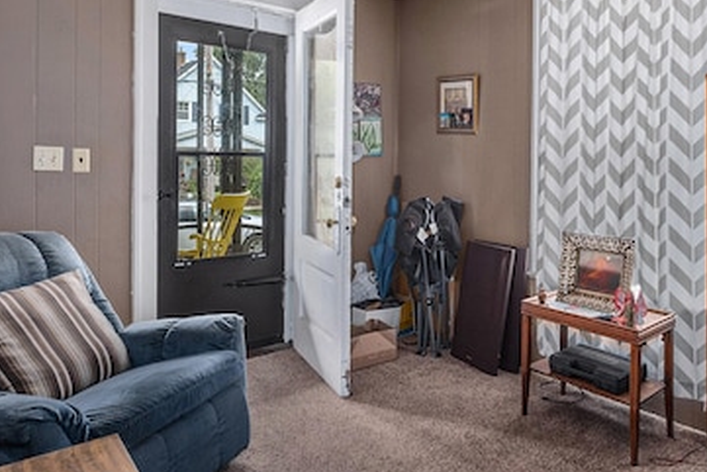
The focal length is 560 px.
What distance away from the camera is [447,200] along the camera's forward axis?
12.5 feet

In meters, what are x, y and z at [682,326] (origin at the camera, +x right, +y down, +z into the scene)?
(1.63, 0.45, 2.59)

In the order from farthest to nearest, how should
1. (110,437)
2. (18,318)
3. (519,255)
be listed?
(519,255), (18,318), (110,437)

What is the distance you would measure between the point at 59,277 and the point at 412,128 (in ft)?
8.04

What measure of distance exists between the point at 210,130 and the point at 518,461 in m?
2.64

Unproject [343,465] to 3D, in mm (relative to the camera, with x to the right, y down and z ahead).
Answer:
(-13, 948, 2541)

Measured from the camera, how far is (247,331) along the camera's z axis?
13.3 feet

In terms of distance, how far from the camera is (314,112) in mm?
3711

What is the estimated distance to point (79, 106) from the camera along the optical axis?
10.5 feet

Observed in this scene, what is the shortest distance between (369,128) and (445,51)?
2.65ft

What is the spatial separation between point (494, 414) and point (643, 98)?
1.80 metres

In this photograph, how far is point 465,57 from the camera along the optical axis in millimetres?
3665

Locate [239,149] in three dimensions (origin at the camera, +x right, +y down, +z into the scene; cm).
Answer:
(-72, -59, 386)

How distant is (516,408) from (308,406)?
1.08 metres

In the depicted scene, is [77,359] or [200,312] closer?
[77,359]

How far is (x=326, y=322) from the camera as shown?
11.2 feet

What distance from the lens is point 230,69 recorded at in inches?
149

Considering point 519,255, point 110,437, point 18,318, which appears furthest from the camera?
point 519,255

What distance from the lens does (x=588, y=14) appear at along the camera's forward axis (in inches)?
113

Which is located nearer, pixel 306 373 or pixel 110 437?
pixel 110 437

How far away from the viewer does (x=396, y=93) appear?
14.1 ft

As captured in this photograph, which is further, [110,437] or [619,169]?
[619,169]

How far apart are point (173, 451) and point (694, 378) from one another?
2.30m
